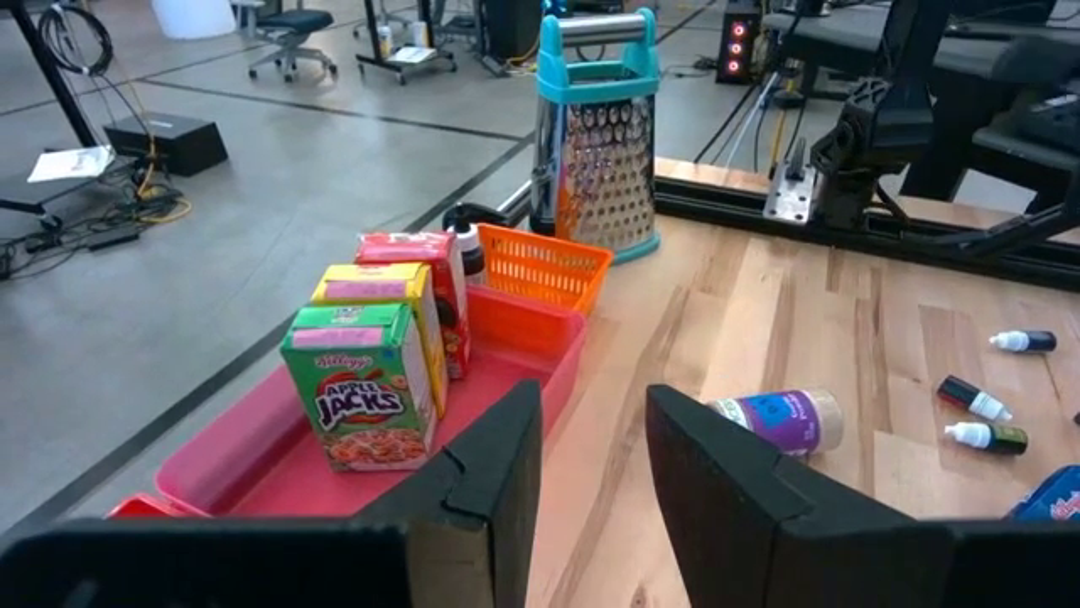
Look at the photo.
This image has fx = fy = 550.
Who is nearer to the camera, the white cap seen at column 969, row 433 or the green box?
The green box, I think.
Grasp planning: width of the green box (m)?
About 0.083 m, judging by the image.
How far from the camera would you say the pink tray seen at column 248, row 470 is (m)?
The depth is 0.383 m.
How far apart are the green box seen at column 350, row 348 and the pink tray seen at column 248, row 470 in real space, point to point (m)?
Estimated: 0.142 m.
